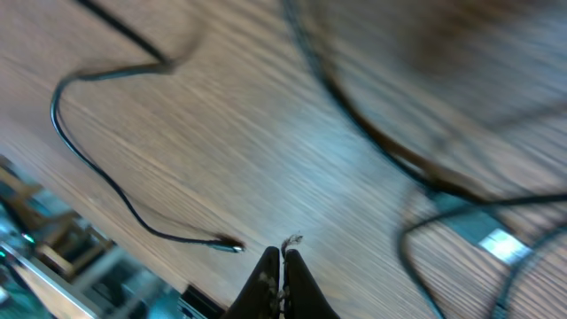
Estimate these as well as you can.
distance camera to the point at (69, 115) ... 26 centimetres
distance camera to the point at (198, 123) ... 18 centimetres
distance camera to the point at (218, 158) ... 20 centimetres
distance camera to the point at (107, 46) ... 19 centimetres
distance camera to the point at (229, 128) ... 17 centimetres
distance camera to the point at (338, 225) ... 18 centimetres
